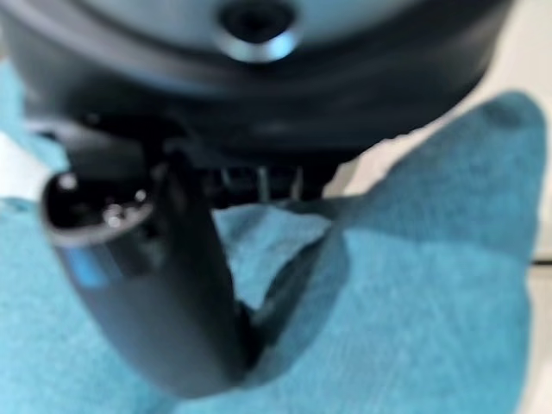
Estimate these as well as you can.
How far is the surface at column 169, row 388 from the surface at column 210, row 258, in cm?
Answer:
4.7cm or so.
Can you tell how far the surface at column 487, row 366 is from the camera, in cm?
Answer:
The depth is 7.6cm.
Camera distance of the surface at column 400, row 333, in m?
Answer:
Estimated at 0.080m.
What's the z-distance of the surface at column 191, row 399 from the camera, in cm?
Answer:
8.7cm, roughly.
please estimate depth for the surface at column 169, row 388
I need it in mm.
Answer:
83mm from the camera.
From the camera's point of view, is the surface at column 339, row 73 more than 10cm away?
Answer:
nope
